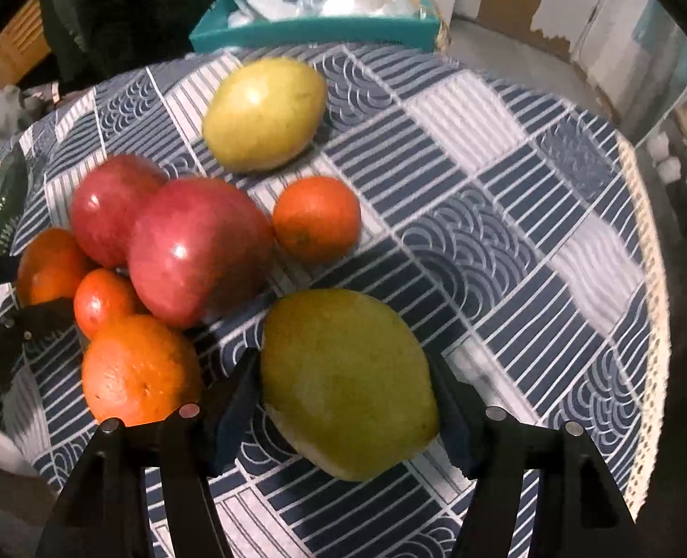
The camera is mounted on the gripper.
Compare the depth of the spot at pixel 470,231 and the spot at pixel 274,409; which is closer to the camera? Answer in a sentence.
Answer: Measured from the camera, the closer of the spot at pixel 470,231 and the spot at pixel 274,409 is the spot at pixel 274,409.
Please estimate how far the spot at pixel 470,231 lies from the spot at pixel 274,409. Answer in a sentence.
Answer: The vector from the spot at pixel 470,231 to the spot at pixel 274,409 has a length of 5.8 inches.
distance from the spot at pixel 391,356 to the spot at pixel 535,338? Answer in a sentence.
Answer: Measured point to point, the spot at pixel 391,356 and the spot at pixel 535,338 are 4.4 inches apart.
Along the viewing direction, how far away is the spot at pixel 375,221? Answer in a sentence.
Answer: Along the camera's viewing axis, the spot at pixel 375,221 is 6.7 inches out.
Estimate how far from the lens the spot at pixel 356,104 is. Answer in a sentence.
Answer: The spot at pixel 356,104 is at a depth of 7.3 inches.
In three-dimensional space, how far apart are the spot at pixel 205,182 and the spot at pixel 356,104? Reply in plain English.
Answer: Straight-line distance, the spot at pixel 205,182 to the spot at pixel 356,104: 5.3 inches.
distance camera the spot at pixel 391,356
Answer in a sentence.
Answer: The z-distance from the camera to the spot at pixel 391,356 is 3.6 inches.
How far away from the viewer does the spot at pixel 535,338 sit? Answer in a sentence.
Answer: In camera coordinates, the spot at pixel 535,338 has a depth of 5.6 inches.
